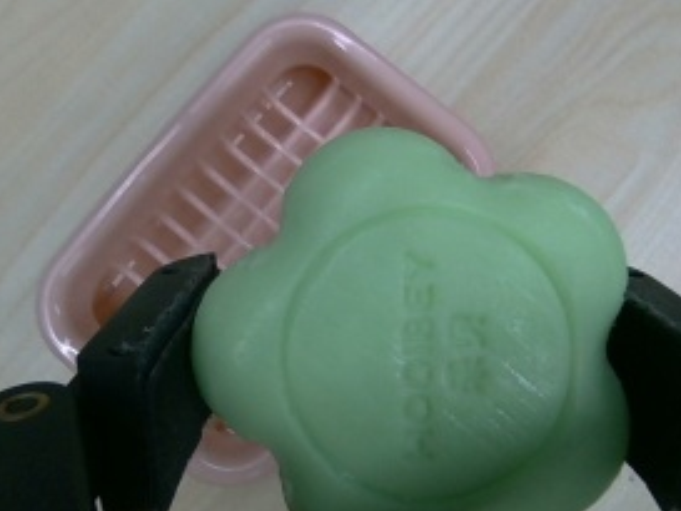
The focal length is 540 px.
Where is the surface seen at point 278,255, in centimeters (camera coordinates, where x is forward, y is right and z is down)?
(7.4, -0.8, 0.0)

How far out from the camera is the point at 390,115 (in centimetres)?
16.3

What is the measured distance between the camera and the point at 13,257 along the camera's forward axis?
0.604 ft

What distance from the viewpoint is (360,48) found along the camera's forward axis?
157 millimetres

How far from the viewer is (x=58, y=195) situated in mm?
186

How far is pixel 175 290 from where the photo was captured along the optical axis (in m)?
0.08

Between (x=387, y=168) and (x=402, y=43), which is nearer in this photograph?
(x=387, y=168)

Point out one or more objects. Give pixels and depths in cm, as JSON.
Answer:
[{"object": "pink plastic soap dish", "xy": [193, 193], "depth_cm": 16.7}]

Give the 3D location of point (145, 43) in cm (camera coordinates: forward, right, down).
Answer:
(19.0, -6.8, -7.4)

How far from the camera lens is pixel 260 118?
0.17 metres

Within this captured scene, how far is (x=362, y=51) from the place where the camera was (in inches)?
6.16

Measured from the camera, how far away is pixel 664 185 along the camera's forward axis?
18.0 centimetres

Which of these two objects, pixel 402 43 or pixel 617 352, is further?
pixel 402 43

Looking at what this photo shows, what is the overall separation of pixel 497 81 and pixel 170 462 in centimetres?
16.2

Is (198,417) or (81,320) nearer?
(198,417)

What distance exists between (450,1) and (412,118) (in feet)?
0.20

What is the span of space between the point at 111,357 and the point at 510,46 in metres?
0.17

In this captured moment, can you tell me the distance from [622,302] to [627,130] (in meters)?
0.13
